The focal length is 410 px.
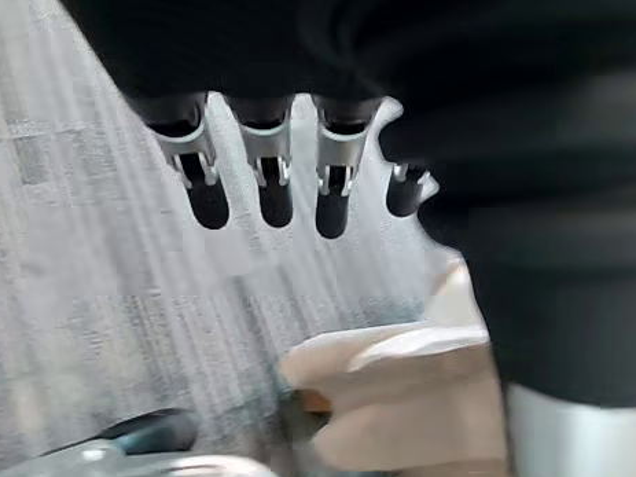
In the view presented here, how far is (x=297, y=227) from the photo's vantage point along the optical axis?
665mm

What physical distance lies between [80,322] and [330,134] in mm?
507

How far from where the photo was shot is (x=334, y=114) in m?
0.136

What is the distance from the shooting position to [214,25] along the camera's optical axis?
73 mm

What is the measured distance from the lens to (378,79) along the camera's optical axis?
67 millimetres

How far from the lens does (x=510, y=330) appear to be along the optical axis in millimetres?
69

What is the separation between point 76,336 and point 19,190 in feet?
0.699

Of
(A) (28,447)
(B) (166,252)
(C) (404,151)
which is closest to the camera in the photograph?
(C) (404,151)

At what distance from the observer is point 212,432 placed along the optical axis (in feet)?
1.729

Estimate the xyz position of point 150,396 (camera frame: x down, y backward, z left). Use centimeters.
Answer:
(20.7, -51.7, 22.0)

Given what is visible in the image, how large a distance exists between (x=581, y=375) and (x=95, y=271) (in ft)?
1.947

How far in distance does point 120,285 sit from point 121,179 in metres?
0.156

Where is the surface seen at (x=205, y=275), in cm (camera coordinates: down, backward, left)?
(5.4, -59.3, 16.4)

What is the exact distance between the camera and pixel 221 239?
0.618 m

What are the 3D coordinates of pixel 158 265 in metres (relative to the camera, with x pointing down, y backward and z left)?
(0.039, -0.577, 0.226)

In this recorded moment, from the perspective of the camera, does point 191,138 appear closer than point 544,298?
No

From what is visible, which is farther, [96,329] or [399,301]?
[399,301]

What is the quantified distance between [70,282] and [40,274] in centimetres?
3.7

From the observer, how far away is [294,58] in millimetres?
79

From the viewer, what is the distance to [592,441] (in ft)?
0.213

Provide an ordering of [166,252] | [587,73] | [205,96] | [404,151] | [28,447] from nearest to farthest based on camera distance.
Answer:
1. [587,73]
2. [404,151]
3. [205,96]
4. [28,447]
5. [166,252]

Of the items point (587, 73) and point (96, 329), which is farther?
point (96, 329)

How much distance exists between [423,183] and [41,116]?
63.1 cm
